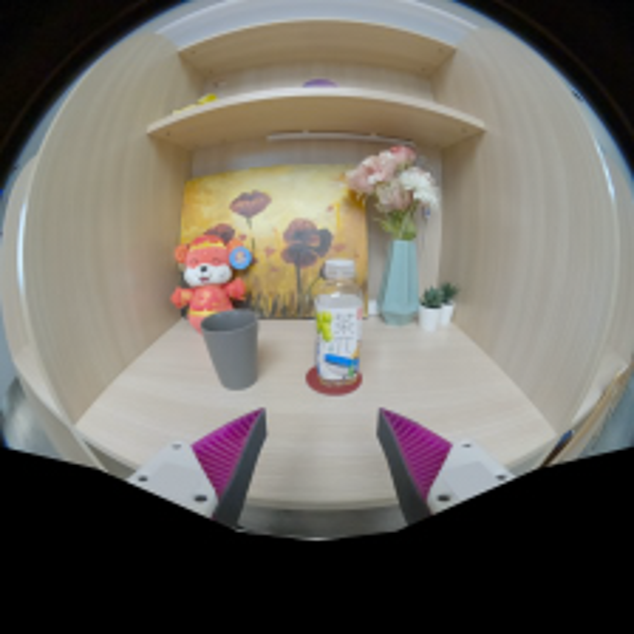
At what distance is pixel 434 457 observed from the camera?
0.298 ft

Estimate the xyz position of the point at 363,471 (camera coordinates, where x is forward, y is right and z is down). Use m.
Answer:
(0.222, 0.049, 0.164)

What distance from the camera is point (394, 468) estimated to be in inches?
4.11

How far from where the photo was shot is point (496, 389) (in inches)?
12.72

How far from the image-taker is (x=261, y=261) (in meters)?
0.59

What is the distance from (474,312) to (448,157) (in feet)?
1.43

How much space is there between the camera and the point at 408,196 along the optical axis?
1.528 ft

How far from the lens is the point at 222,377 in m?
0.34

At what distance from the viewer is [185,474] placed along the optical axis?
2.87 inches

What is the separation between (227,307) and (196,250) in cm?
15.1

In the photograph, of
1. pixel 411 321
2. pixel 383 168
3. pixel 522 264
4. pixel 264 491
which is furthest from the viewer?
pixel 411 321

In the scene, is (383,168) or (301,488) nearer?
(301,488)

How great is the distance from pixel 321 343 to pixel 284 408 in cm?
10.5

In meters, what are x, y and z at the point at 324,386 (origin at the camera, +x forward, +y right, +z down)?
(0.364, 0.009, 0.106)

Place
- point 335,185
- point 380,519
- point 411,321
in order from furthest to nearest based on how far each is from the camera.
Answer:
point 380,519
point 411,321
point 335,185

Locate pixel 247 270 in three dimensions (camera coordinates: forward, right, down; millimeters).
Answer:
(594, -175, -114)

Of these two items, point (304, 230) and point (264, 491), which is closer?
point (264, 491)

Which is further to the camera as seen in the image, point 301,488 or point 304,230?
point 304,230

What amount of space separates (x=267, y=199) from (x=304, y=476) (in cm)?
58.8

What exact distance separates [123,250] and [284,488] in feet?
1.61

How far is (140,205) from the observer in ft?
1.27

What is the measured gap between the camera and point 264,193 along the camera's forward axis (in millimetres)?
565

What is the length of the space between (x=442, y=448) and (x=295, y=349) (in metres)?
0.40
